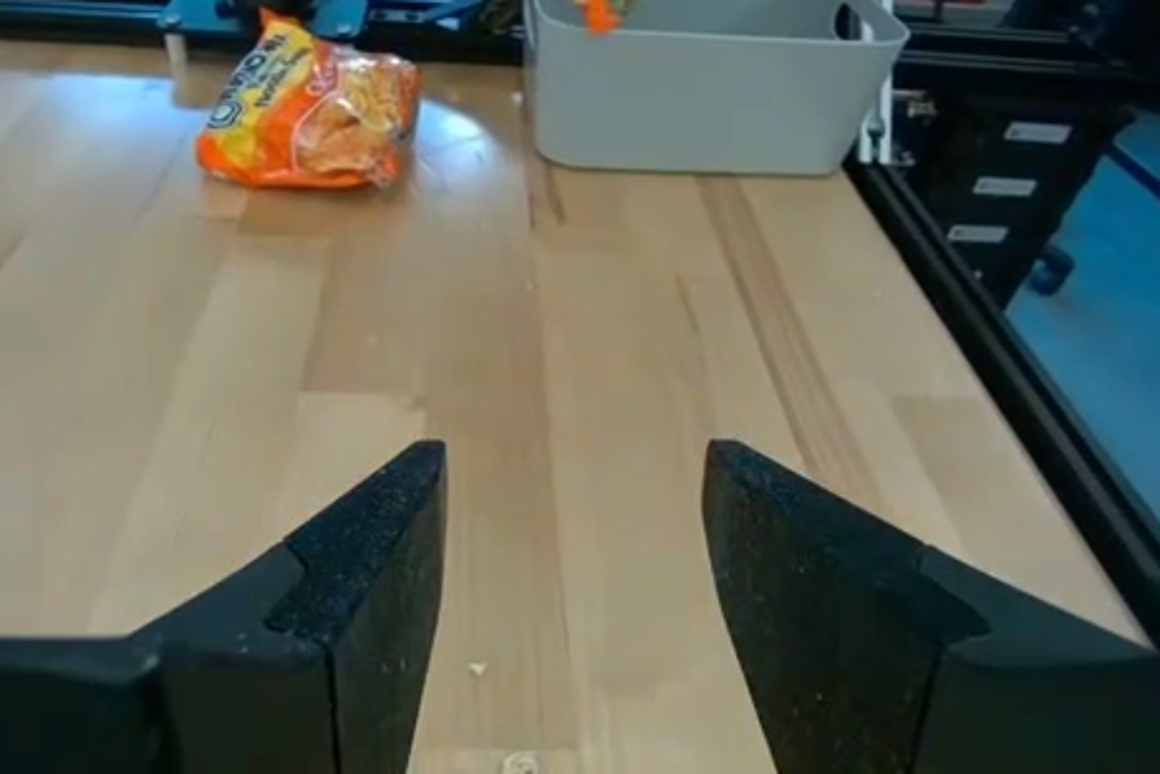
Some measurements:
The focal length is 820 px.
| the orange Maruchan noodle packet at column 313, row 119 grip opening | 10.0 centimetres. |
